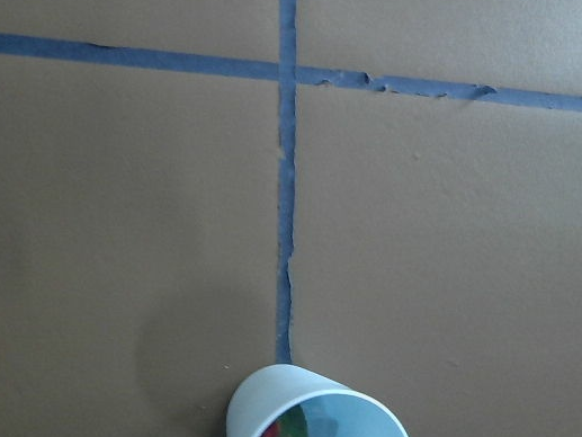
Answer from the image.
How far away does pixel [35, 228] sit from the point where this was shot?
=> 25.5 centimeters.
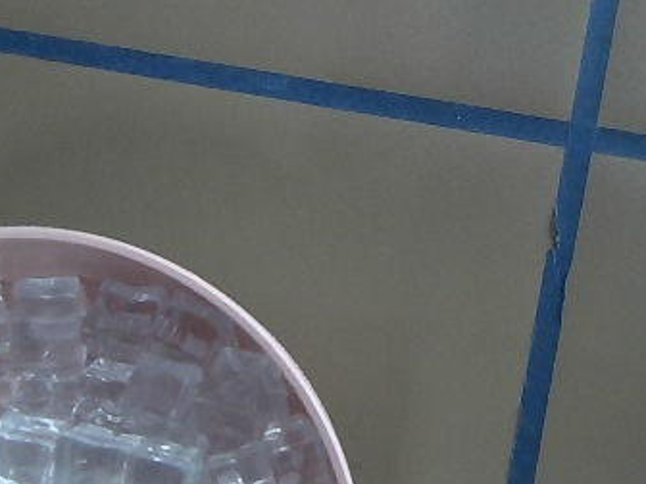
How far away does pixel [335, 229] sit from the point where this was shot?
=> 34.9 centimeters.
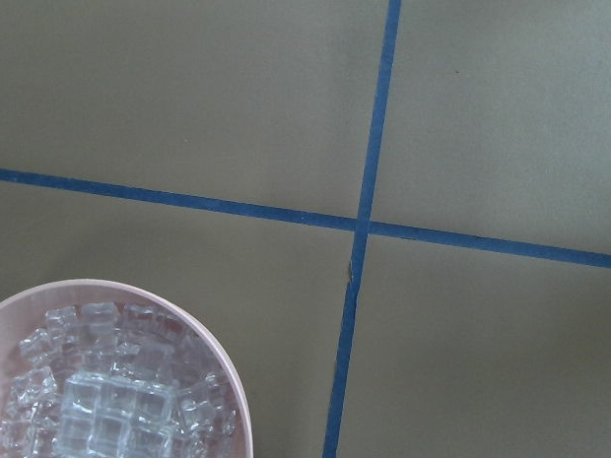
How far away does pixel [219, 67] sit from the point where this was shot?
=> 38.1 centimeters.
